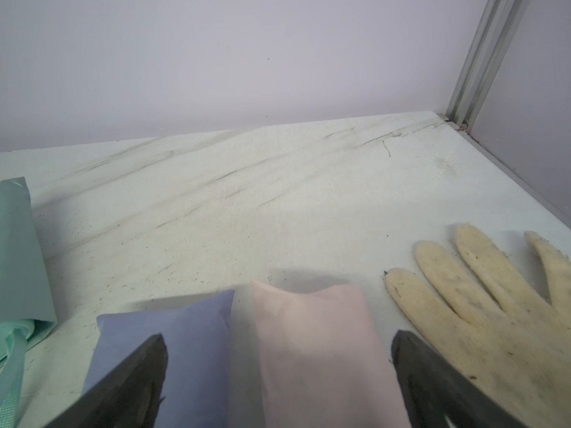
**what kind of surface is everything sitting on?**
a white surface with grey marble-like streaks

**farther from camera: the cream glove at [495, 296] than the surface at [423, 20]?**
No

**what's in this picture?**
a blue-purple square pouch and a pale pink one lie side by side near a gripper's dark fingers, with a cream glove on the right and a rolled or folded green item on the left.

